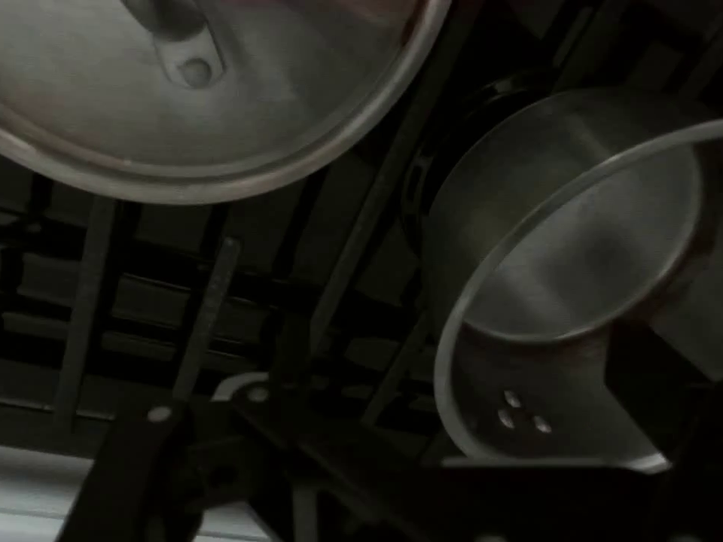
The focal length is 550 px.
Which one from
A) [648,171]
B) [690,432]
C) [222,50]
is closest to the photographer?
[690,432]

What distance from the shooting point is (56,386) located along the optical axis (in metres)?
0.275

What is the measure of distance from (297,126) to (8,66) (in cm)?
9.4

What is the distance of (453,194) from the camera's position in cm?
21.9

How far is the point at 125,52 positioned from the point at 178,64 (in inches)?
0.67

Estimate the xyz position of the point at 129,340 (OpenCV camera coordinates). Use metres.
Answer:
(-0.114, 0.035, 0.272)

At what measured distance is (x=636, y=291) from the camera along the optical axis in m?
0.277

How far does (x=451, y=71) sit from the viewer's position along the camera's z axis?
0.208 metres

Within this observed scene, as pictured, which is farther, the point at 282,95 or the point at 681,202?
the point at 681,202

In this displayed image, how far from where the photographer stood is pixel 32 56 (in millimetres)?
175

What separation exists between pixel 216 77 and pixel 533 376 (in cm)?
19.7

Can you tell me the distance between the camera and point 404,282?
0.886 feet

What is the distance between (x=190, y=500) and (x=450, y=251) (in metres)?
0.124

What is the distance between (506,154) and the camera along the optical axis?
0.201 metres

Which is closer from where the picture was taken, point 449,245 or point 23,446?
point 449,245

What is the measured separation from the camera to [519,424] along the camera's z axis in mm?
244

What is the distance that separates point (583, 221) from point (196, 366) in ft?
0.645

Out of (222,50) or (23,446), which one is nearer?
(222,50)

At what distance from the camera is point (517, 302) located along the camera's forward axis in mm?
272

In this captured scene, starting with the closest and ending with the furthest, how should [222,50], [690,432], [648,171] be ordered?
[690,432]
[222,50]
[648,171]

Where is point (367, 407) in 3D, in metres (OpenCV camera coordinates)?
(0.004, 0.077, 0.311)

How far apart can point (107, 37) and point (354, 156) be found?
0.096m

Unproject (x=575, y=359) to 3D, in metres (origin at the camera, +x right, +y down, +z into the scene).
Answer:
(0.108, 0.045, 0.280)
